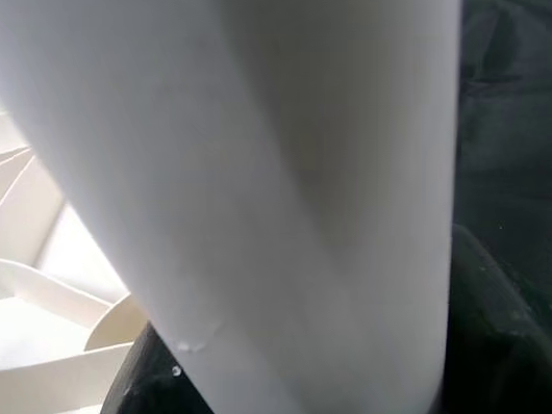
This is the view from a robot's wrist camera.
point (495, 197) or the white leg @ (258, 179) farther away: Point (495, 197)
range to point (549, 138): 25.2 cm
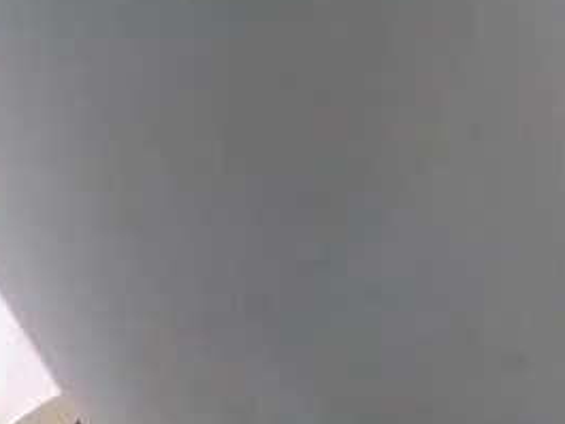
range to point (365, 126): 5.0 cm
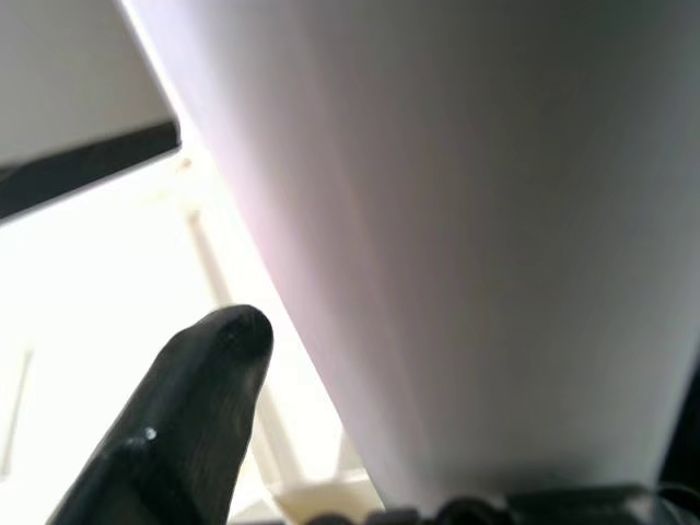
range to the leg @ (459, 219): 5.2 cm
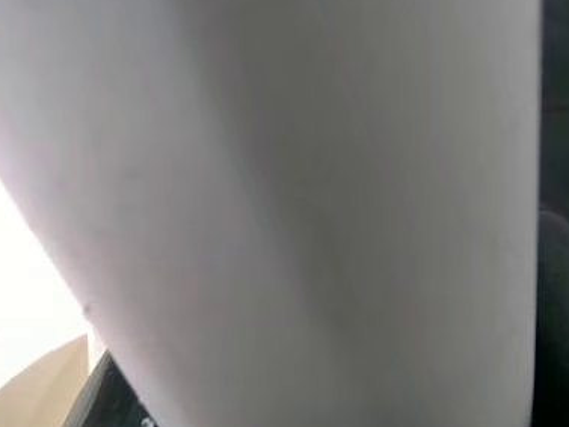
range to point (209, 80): 4.8 cm
